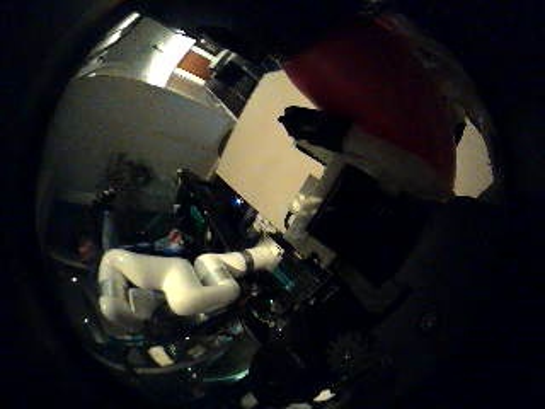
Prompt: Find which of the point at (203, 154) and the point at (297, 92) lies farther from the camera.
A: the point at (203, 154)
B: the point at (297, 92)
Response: A

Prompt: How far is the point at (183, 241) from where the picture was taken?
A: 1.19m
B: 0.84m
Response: B

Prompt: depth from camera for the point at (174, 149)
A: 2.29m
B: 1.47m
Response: B

